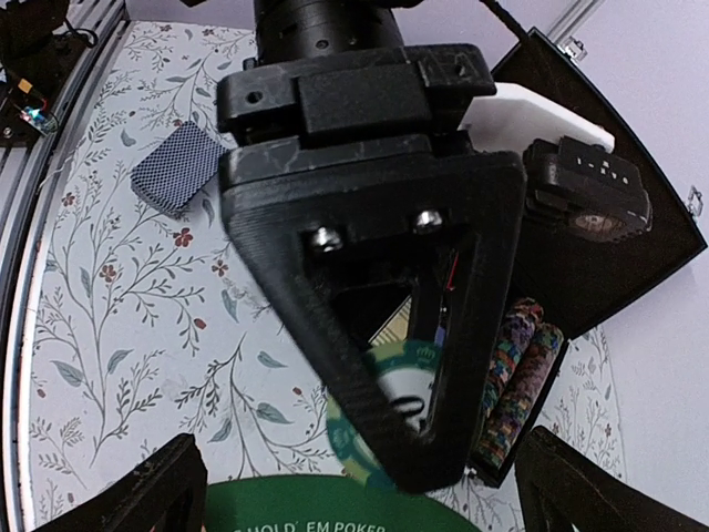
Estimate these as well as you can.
viewer distance to the spot at <604, 89> (centimetres):
48.2
closer one (the spot at <629, 92>, the spot at <213, 430>):
spot at <213, 430>
camera range to the spot at <322, 88> (centimetres):
7.3
measured depth of the spot at <357, 313> (centimetres):
34.2
nearer to lens (the spot at <556, 109> / the spot at <246, 357>):
spot at <556, 109>
real distance the spot at <357, 313> to the spot at <246, 357> (centimetres):
10.7
true distance the spot at <322, 88> to the spot at <629, 92> (centimetres):
61.2
